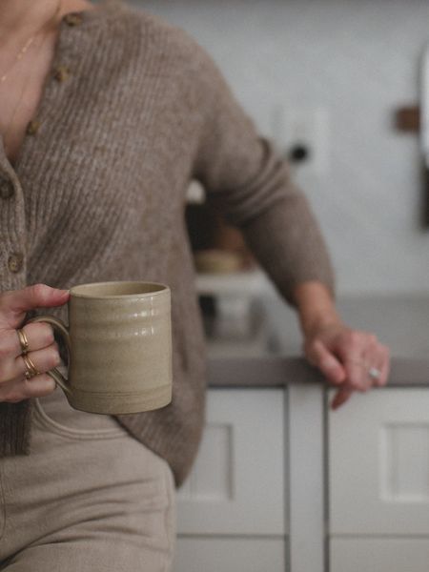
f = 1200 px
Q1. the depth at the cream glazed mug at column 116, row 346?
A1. 1068 millimetres

